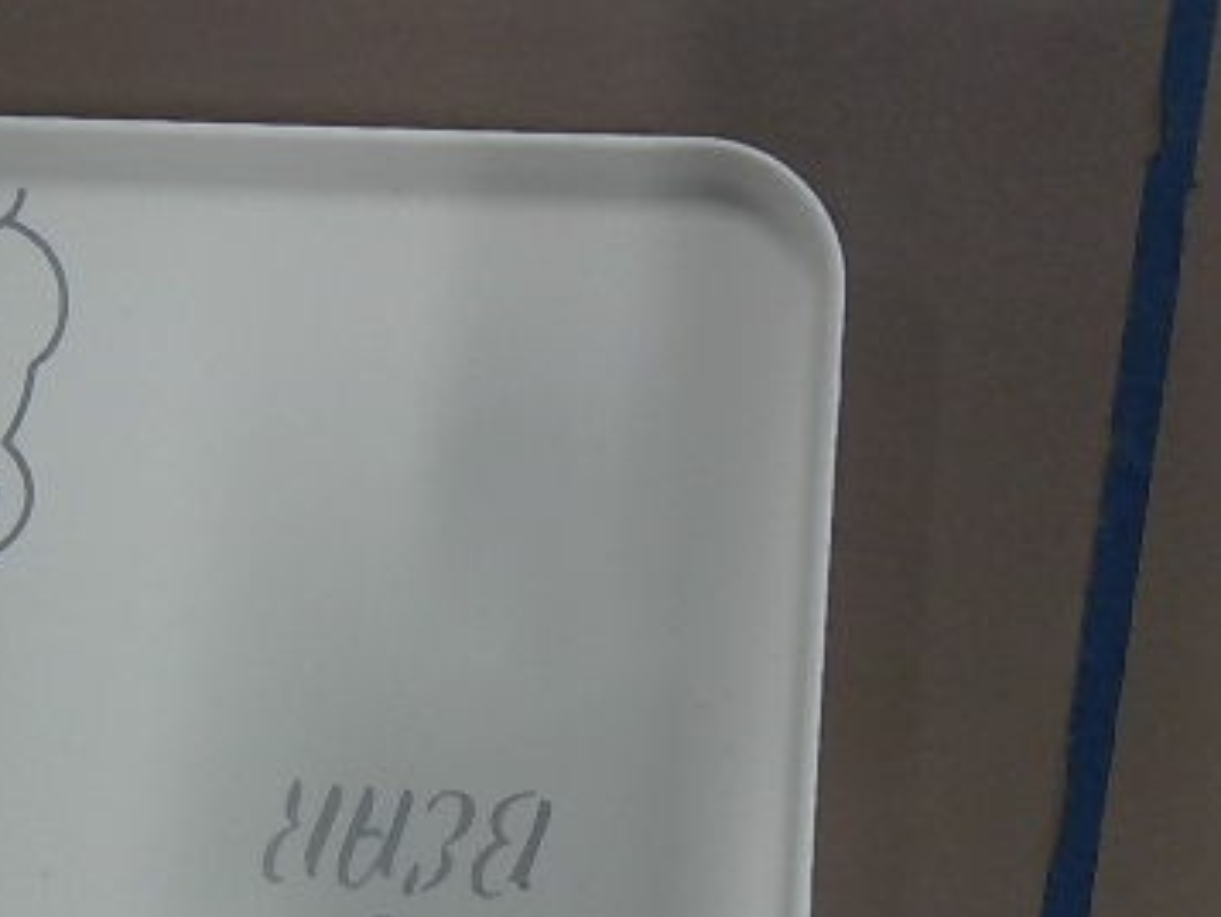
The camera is 0.360 metres above the table.
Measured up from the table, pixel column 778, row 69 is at 0.000 metres.
